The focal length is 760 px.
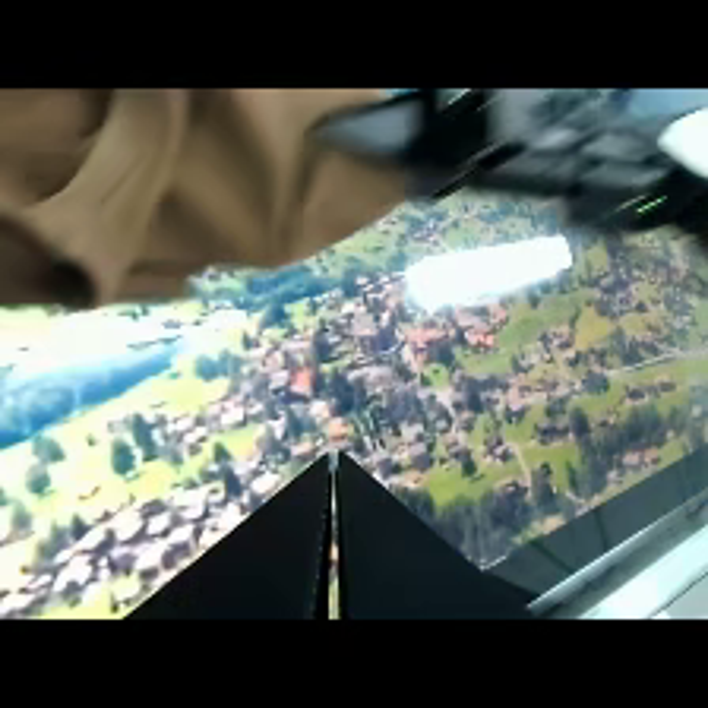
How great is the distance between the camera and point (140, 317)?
0.475 m

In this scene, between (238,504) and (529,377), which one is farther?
(529,377)

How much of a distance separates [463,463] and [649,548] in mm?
241

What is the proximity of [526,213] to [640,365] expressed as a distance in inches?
8.19

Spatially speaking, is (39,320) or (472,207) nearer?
(39,320)

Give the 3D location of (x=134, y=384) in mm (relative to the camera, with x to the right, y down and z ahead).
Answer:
(-120, 11, 464)

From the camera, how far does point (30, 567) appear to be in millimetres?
411

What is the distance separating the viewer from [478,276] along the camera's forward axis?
26.22 inches

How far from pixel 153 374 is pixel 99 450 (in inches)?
2.29

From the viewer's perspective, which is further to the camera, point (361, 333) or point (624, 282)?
point (624, 282)

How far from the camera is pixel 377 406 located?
1.876 feet

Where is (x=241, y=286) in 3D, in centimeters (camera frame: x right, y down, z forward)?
(-6.1, -5.5, 52.2)

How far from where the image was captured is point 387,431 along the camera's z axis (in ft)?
1.878

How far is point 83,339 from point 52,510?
10.1 centimetres

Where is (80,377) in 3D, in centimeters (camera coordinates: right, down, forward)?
(-14.7, 0.7, 44.6)

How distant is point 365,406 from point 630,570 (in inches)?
12.41

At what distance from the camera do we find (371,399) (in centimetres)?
56.9

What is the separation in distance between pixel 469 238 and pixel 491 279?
42 millimetres

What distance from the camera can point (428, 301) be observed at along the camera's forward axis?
0.625 metres

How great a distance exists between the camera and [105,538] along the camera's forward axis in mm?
437

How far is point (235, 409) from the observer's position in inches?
19.73
